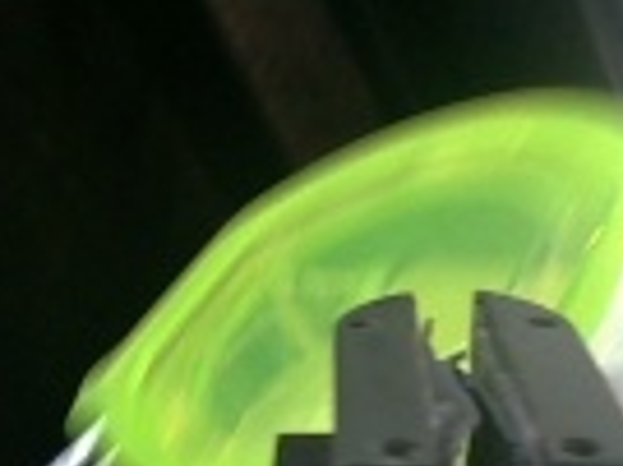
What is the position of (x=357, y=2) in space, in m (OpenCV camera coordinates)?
(0.092, -0.440, 1.976)

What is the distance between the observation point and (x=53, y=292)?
4.579 ft

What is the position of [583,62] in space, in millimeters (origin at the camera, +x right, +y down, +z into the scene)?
(502, -311, 1854)

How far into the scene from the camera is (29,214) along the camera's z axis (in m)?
1.377

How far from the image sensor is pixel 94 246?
1.445m

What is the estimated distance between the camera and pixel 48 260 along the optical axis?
1391mm

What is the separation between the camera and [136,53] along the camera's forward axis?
1558mm

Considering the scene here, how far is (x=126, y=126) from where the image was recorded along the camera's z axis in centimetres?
150.7

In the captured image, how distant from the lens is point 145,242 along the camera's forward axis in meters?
1.506

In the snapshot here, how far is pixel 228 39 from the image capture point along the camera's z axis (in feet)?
5.759

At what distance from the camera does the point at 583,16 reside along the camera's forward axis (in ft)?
5.865
